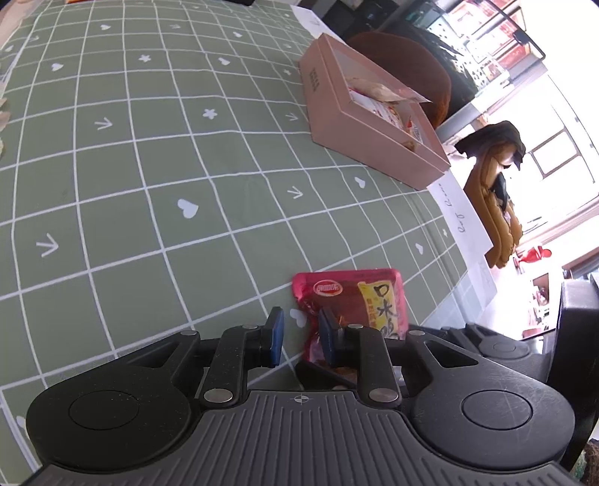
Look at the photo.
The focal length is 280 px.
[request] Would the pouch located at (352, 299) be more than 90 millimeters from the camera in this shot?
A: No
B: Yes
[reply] B: Yes
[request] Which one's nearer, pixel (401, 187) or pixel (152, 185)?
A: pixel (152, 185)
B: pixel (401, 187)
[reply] A: pixel (152, 185)
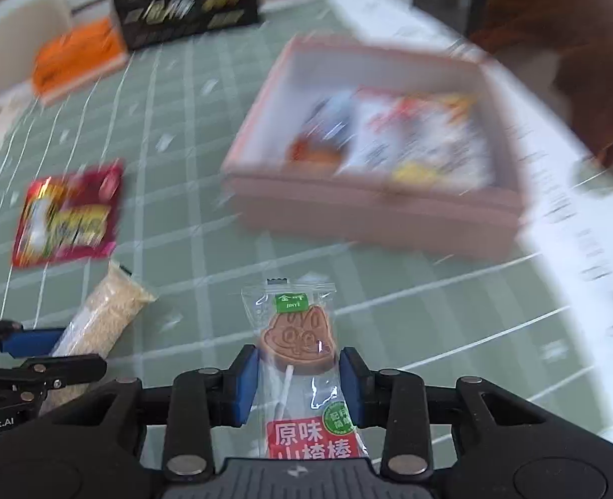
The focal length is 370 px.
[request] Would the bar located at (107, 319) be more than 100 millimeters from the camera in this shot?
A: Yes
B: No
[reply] A: Yes
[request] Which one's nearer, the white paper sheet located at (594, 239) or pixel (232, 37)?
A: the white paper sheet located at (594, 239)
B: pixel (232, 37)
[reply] A: the white paper sheet located at (594, 239)
